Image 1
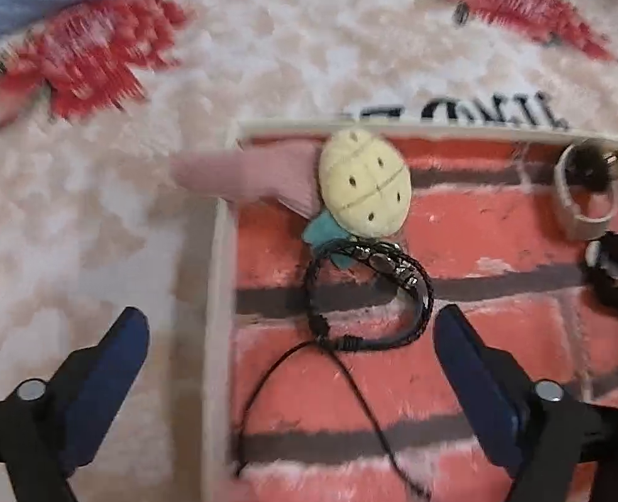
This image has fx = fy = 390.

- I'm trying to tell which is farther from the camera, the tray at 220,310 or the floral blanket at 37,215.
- The floral blanket
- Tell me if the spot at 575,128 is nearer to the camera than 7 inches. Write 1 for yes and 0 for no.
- 0
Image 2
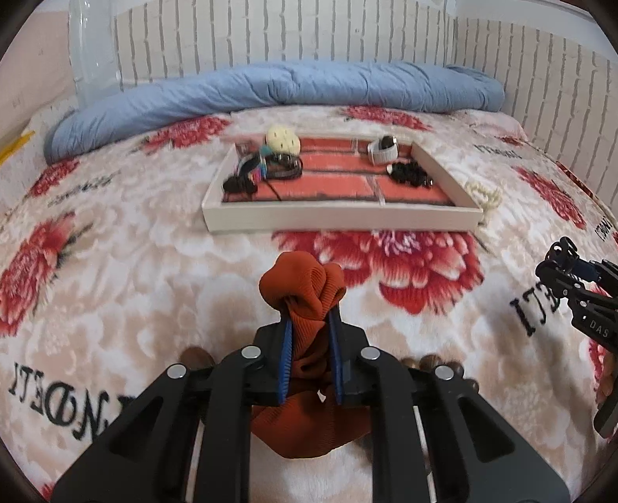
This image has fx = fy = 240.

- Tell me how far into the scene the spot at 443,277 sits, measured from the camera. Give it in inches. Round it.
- 9 inches
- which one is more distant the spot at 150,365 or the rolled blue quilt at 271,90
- The rolled blue quilt at 271,90
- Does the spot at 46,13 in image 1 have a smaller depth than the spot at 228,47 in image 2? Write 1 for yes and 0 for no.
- 1
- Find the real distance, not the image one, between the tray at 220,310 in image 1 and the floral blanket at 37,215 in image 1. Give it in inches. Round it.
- 6 inches
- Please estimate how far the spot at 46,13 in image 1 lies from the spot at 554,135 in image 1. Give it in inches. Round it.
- 24 inches
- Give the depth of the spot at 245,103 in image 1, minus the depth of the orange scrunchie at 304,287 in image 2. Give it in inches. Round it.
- 7 inches
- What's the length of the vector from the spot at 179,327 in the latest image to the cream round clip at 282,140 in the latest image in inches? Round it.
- 12 inches
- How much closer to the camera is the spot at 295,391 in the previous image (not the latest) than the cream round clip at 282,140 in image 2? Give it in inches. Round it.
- 6 inches
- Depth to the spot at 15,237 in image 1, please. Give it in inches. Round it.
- 9 inches
